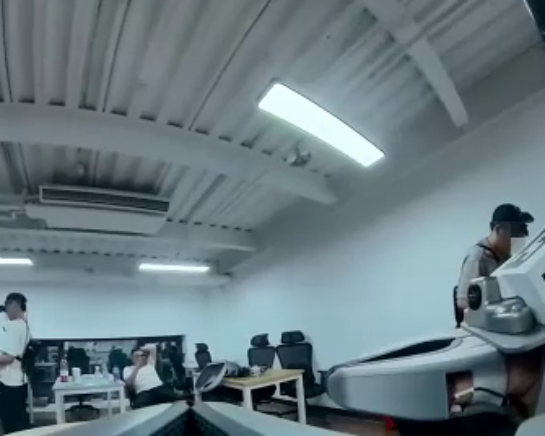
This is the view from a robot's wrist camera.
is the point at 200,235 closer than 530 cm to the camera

Yes

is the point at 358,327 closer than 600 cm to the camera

Yes

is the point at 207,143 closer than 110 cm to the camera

No

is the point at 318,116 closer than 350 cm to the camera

Yes

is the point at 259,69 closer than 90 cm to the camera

No

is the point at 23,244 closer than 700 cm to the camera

Yes

